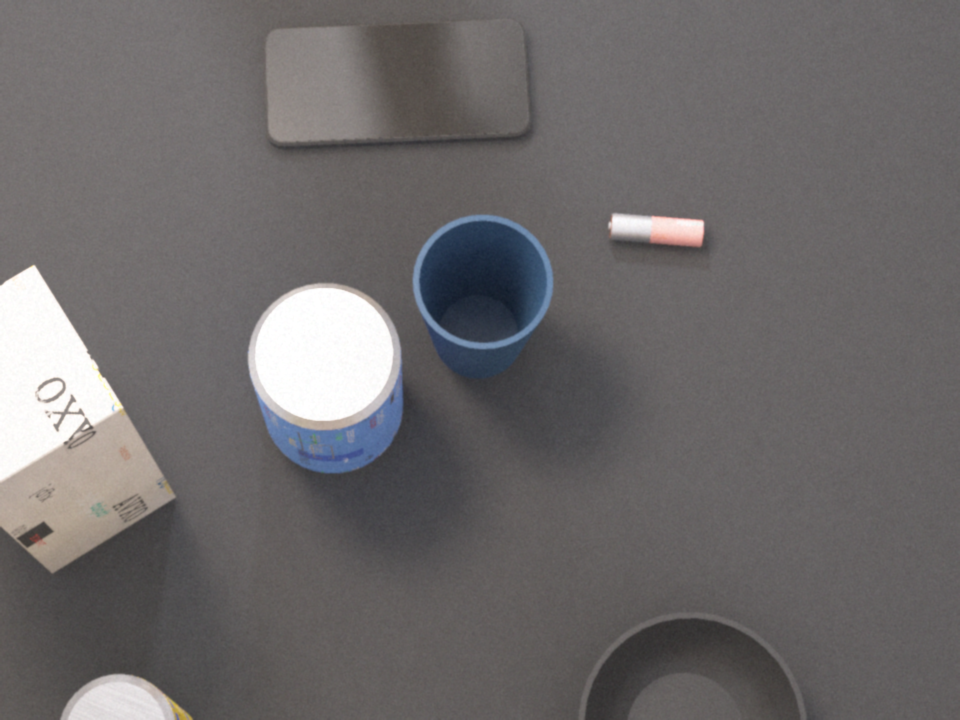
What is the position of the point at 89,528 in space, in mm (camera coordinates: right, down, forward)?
(-197, 85, 1049)

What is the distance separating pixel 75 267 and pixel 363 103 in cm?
18.1

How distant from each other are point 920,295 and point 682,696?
258 millimetres

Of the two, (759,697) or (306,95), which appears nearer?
(759,697)

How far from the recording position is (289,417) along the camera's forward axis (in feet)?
3.281

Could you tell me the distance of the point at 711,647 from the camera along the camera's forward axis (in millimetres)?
1069

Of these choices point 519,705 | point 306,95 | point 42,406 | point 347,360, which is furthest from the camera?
point 306,95

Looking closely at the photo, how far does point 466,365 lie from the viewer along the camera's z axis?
3.540 feet

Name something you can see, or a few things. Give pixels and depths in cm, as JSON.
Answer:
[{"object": "cup", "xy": [482, 292], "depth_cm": 112.2}]

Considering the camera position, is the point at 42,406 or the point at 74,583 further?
the point at 74,583

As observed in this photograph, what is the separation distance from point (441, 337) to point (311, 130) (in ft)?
0.587

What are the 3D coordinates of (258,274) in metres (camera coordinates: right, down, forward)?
(-0.120, -0.046, 1.131)

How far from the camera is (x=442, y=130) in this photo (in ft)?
3.760

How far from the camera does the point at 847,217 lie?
1148 mm

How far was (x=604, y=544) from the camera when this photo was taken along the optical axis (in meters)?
1.097

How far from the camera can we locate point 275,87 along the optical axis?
115.0 cm

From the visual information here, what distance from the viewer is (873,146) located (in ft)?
3.803

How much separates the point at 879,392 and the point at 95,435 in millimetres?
438
